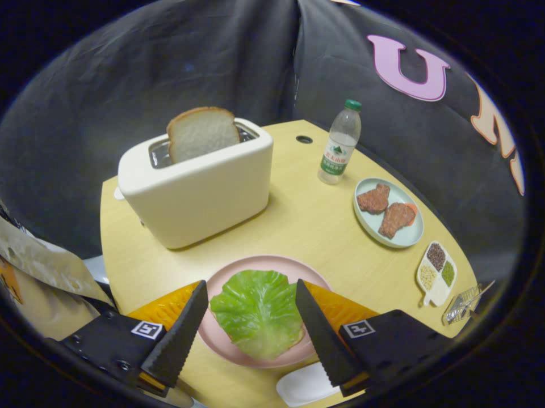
[INFO] far object the cream toaster @ (x=196, y=187) vs the pale blue plate @ (x=403, y=234): The pale blue plate
[INFO] front-most of point (x=387, y=241), the pink plate @ (x=253, y=266): The pink plate @ (x=253, y=266)
[INFO] point (x=386, y=240) vs point (x=306, y=273) nearer: Point (x=306, y=273)
[INFO] depth of point (x=156, y=164): 20.6 centimetres
